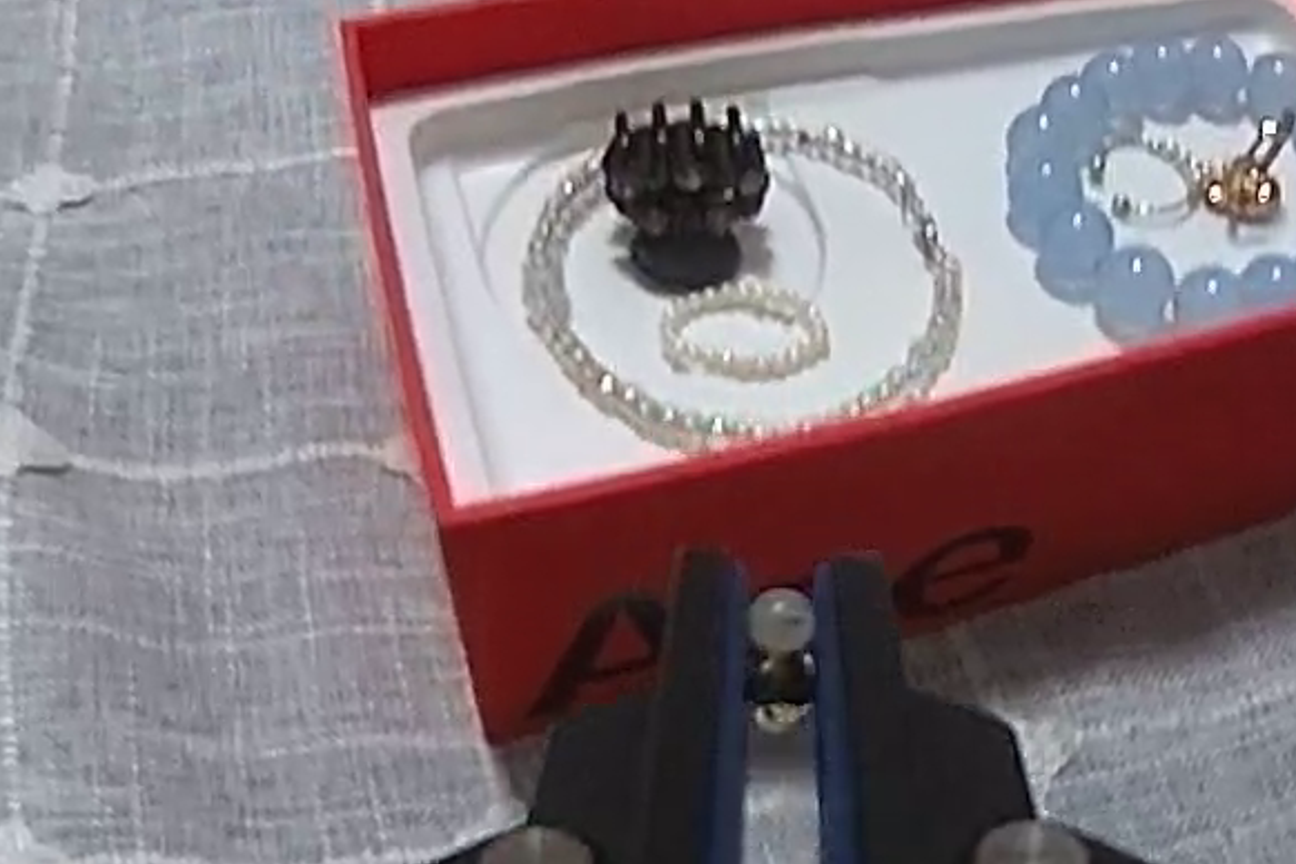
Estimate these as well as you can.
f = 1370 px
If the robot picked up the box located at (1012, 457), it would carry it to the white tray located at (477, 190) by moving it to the left in the frame.
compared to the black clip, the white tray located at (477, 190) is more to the left in this shot.
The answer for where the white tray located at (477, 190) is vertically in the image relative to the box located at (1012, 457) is up.
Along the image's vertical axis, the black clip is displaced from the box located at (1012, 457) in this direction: up.
